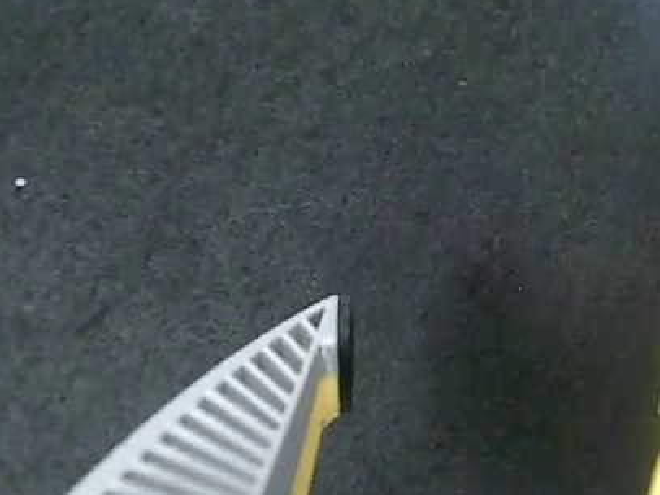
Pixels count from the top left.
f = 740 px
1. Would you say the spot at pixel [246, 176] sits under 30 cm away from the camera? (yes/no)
yes
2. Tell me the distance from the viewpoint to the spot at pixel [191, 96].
16.7 cm
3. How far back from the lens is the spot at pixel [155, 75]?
16.7 cm
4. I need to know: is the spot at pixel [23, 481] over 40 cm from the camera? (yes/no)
no
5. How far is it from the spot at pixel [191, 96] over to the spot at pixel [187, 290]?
4.3 cm
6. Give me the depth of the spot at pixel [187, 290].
16.5 cm
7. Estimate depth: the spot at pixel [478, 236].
16.1 cm
